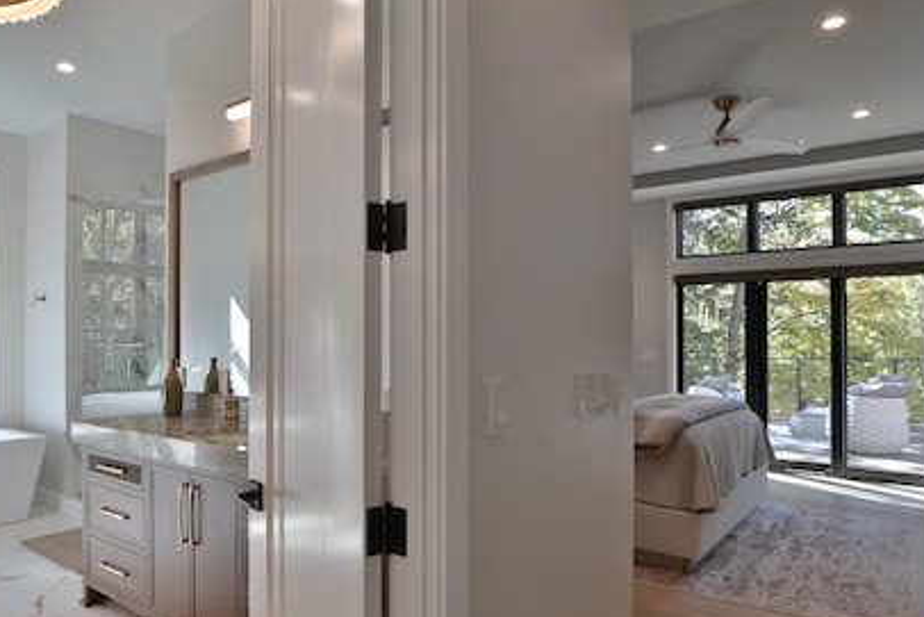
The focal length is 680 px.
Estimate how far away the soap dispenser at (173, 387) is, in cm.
336.9
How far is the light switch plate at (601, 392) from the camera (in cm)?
190.1
